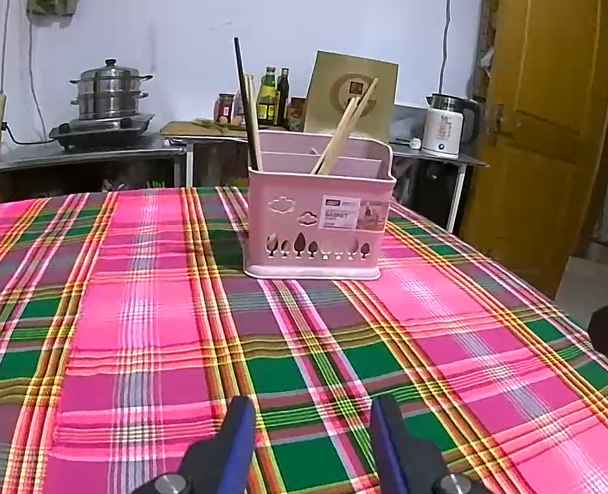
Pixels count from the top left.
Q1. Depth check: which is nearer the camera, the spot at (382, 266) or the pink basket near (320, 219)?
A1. pink basket near (320, 219)

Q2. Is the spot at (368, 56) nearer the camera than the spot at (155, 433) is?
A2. no

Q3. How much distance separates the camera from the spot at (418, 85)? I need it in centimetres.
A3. 175.1

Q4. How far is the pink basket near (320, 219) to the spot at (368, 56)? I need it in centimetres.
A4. 153.7

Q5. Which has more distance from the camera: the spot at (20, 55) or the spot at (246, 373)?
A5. spot at (20, 55)

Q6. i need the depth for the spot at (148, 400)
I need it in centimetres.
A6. 23.4

